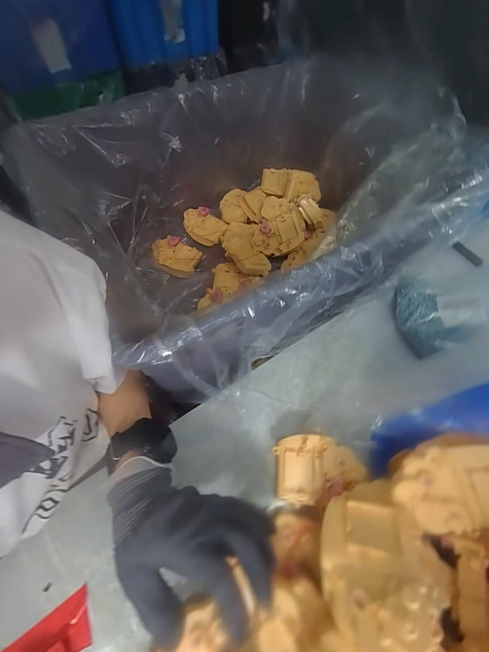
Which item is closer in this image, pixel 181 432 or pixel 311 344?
pixel 181 432

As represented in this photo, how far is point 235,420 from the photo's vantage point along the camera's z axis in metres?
0.340

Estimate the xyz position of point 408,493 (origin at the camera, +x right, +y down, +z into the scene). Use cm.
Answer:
(14.0, 14.2, 22.8)

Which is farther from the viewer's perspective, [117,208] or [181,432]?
[117,208]

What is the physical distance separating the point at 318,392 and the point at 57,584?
1.120 feet

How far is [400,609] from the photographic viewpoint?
173 millimetres

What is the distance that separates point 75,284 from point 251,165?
54.7 centimetres

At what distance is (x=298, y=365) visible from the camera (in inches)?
15.09

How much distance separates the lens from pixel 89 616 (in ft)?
0.863

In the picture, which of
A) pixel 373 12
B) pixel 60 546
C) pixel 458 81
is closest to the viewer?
pixel 60 546

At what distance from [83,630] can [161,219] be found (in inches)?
23.63

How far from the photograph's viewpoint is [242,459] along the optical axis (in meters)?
0.327

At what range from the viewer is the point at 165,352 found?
0.230 m

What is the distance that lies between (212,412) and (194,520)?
0.133 m

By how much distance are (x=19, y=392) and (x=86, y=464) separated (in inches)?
8.25

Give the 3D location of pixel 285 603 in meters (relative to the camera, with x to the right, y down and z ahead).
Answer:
(0.034, 0.223, 0.220)

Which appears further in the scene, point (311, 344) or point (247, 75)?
point (247, 75)

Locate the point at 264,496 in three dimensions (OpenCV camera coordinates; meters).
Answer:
(0.024, 0.194, 0.311)

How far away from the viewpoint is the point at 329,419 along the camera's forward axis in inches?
13.47

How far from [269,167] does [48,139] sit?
1.356 ft

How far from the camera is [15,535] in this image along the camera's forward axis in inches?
9.30

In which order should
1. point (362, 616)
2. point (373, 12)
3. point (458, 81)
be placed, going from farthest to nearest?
point (373, 12)
point (458, 81)
point (362, 616)

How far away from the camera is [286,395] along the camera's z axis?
36.3 centimetres
